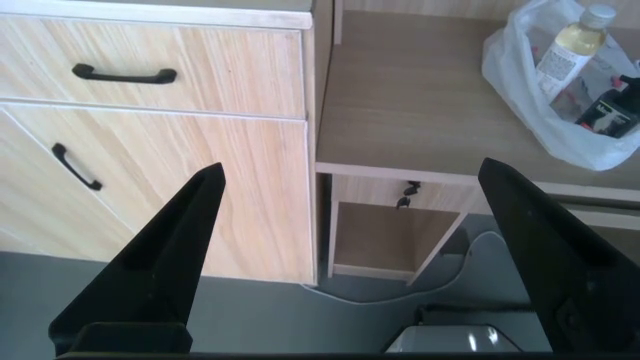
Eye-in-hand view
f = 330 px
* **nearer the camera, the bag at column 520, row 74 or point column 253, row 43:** Point column 253, row 43
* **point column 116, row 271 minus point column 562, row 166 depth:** -44.1 cm
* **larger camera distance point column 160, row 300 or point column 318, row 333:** Point column 318, row 333
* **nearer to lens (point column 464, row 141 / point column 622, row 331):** Point column 622, row 331
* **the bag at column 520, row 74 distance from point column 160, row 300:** 62.9 cm
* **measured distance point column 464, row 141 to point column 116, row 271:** 56.2 cm
